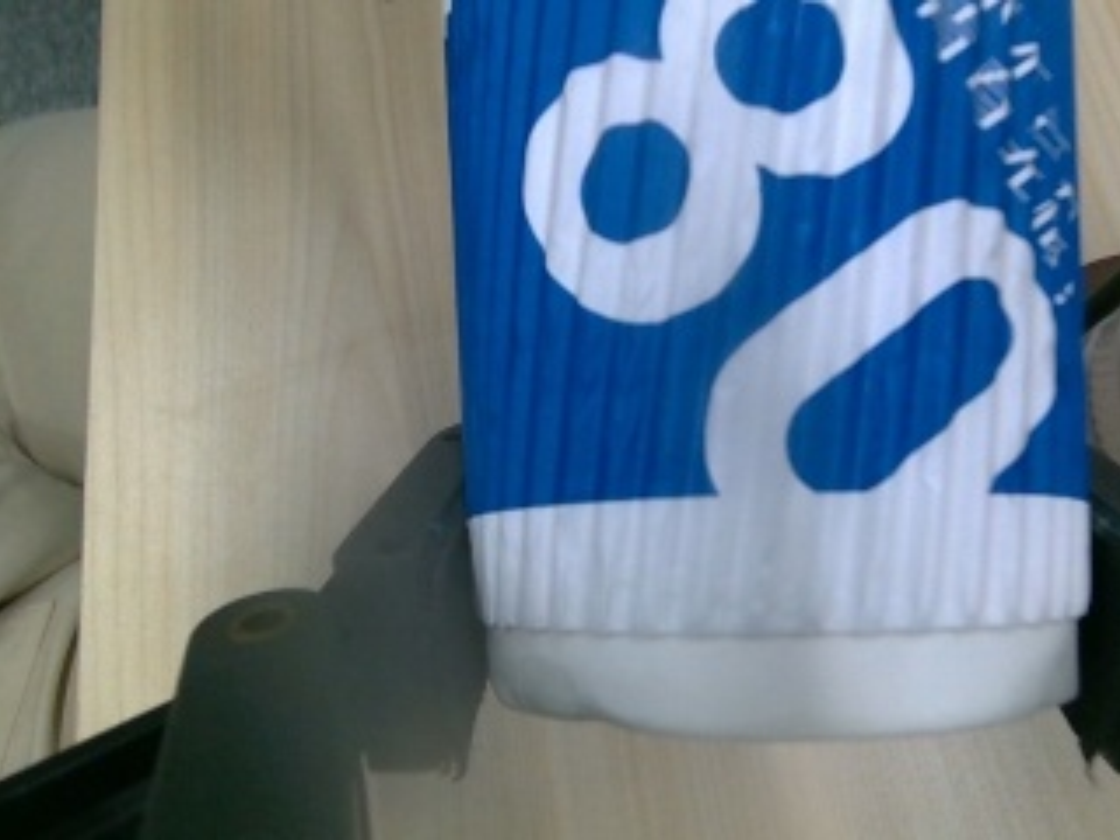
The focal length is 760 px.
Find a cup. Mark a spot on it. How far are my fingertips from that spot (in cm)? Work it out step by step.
Where the fingertips would meet: pixel (736, 477), depth ≈ 11.2 cm
Cup: pixel (768, 253), depth ≈ 6.2 cm
Forward = object depth - fingertip depth = 6.2 - 11.2 = -5.0 cm
Right of the fingertips ≈ -0.1 cm
Down from the fingertips ≈ -2.2 cm
Straight-line distance = √(forward² + right² + down²) = √((-5.0)² + (-0.1)² + (-2.2)²) = 5.5 cm
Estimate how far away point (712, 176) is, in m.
0.063
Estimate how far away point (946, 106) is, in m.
0.061
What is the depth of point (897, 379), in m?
0.062
